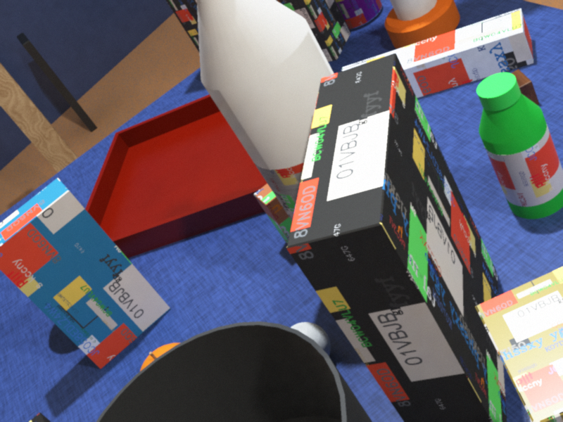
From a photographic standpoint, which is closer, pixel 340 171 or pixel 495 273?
pixel 340 171

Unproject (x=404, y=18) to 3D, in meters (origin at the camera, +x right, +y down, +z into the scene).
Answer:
(0.144, -0.226, 0.913)

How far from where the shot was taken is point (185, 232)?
0.86 m

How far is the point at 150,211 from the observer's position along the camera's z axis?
3.085ft

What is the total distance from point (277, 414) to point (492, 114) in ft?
0.93

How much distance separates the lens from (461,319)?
0.48 metres

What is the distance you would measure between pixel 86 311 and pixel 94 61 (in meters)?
3.19

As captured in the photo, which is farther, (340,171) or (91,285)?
(91,285)

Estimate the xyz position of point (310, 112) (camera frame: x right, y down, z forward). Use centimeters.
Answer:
(2.1, -7.0, 55.5)

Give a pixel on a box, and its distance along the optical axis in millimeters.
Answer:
(397, 248), 397 millimeters

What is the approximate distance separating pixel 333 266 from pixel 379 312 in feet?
0.14

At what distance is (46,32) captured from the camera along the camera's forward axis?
356.1cm

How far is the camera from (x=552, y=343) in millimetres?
308

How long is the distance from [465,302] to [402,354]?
0.237 feet

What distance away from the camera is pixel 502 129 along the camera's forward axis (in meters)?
0.59

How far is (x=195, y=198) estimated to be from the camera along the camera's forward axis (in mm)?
913

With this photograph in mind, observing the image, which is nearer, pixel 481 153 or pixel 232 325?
pixel 232 325

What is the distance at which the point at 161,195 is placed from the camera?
95.5 cm
